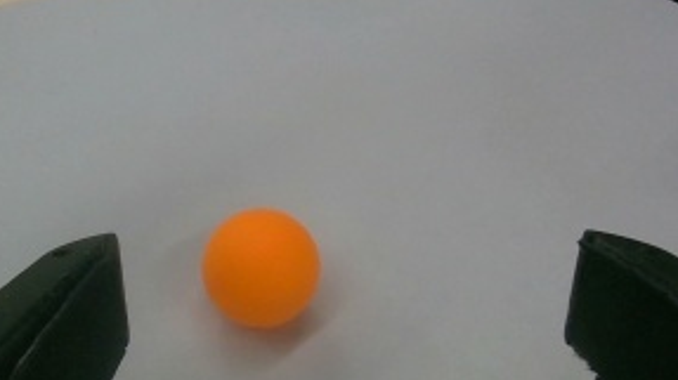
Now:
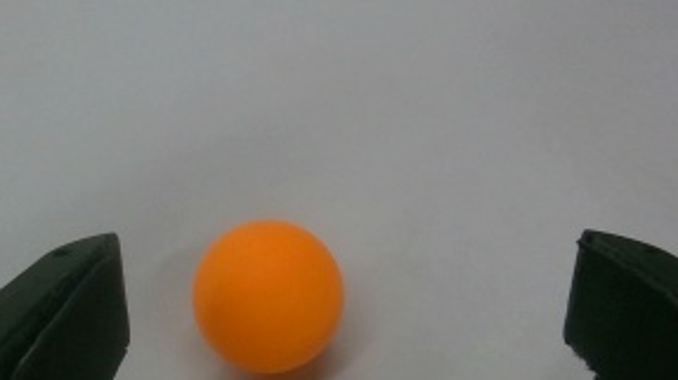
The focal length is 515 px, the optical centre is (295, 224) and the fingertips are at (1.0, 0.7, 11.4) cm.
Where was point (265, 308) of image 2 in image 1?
[259, 277]
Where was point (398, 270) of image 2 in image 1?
[373, 255]
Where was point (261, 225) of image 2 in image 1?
[254, 213]
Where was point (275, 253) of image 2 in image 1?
[266, 234]
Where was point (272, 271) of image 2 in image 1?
[264, 248]
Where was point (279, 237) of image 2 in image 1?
[270, 222]
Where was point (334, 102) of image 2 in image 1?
[318, 115]
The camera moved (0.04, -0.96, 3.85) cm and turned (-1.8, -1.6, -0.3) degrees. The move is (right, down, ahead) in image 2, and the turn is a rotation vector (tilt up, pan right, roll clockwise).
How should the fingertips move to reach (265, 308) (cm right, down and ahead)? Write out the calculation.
Match in image 1: (259, 277)
Lens distortion: small
With the camera's turn undone = (259, 277) rotated by (1.8, 1.6, 0.3) degrees = (273, 260)
Shift in y = 260 − 308 = -48 px
Pixels from centre = 260 − 224 = 36 px
Depth = (focal length × move down − pixels from centre × move ahead) ÷ shift = (515 × (-0.96) − 36 × 3.85) ÷ (-48) = (-494.4 − 138.6) ÷ (-48) = -633 ÷ (-48) = 13.2 cm
Right of the camera = (x − centre x) × depth ÷ focal length = (265 − 295) × 13.2 ÷ 515 = -0.8 cm
Down from the camera = (y − centre y) × depth ÷ focal length = (308 − 224) × 13.2 ÷ 515 = 2.2 cm
From the fingertips = (right, down, depth) − fingertips = (-0.8, 2.2, 13.2) − (1.0, 0.7, 11.4) = (-1.8, 1.5, 1.8) cm
Between the fingers? no
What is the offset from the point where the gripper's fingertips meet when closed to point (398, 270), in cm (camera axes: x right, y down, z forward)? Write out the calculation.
Match in image 1: (373, 255)
Lens distortion: small
With the camera's turn undone = (373, 255) rotated by (1.8, 1.6, 0.3) degrees = (388, 239)
Shift in y = 239 − 270 = -31 px
Pixels from centre = 239 − 224 = 15 px
Depth = (focal length × move down − pixels from centre × move ahead) ÷ shift = (515 × (-0.96) − 15 × 3.85) ÷ (-31) = (-494.4 − 57.75) ÷ (-31) = -552.15 ÷ (-31) = 17.8 cm
Right of the camera = (x − centre x) × depth ÷ focal length = (398 − 295) × 17.8 ÷ 515 = 3.6 cm
Down from the camera = (y − centre y) × depth ÷ focal length = (270 − 224) × 17.8 ÷ 515 = 1.6 cm
From the fingertips = (right, down, depth) − fingertips = (3.6, 1.6, 17.8) − (1.0, 0.7, 11.4) = (2.6, 0.9, 6.4) cm
Between the fingers? no
